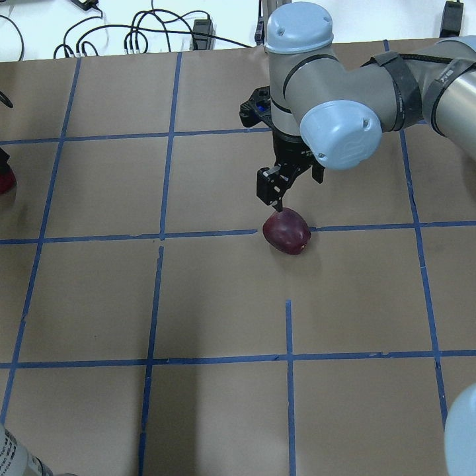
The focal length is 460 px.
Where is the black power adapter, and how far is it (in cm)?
(452, 16), 117.0 cm
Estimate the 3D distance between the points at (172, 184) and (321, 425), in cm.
53.8
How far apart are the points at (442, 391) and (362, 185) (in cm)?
40.0
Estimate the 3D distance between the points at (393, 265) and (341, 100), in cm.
44.8
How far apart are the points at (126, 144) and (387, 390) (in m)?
0.71
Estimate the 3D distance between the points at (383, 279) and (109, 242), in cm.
52.7
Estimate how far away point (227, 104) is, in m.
1.02
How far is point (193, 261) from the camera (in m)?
0.87
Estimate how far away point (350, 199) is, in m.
0.90
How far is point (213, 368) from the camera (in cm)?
78.5
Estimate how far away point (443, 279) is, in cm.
83.2
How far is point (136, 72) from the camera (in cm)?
107.9
